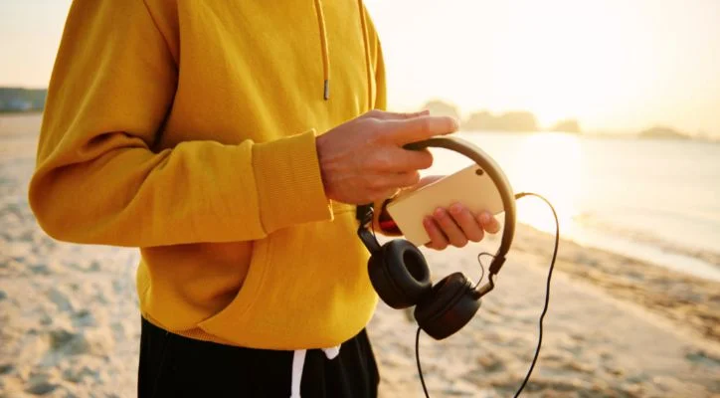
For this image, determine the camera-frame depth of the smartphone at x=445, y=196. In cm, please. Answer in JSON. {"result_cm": 59.0}
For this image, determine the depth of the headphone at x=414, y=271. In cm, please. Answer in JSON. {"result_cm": 63.5}
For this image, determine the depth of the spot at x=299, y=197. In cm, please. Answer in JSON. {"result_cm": 44.9}
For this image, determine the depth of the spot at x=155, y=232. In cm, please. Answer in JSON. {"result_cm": 45.2}
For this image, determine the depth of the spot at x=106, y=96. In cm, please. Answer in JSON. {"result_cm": 44.6}
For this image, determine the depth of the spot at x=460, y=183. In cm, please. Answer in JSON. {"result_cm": 58.3}
